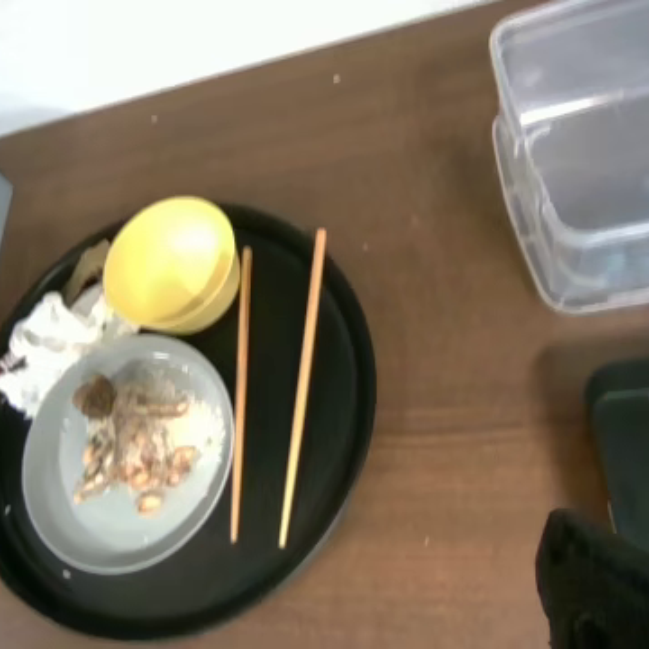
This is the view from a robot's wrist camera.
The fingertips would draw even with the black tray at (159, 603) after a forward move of 8.7 inches.
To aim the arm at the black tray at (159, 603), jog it 2.8 inches left and 11.1 inches down.
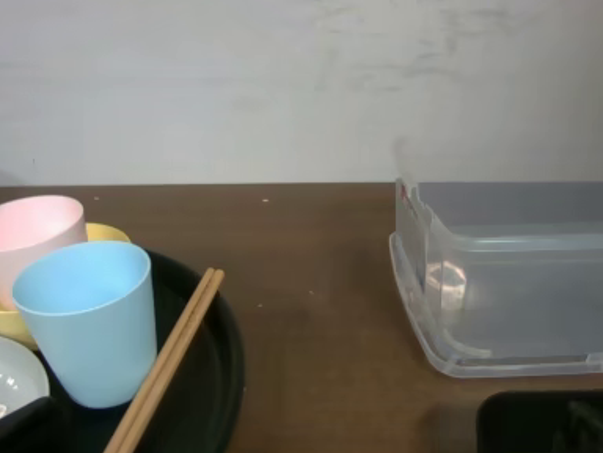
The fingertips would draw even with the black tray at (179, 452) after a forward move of 5.5 inches.
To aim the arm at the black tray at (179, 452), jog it 2.9 inches left and 6.2 inches down.
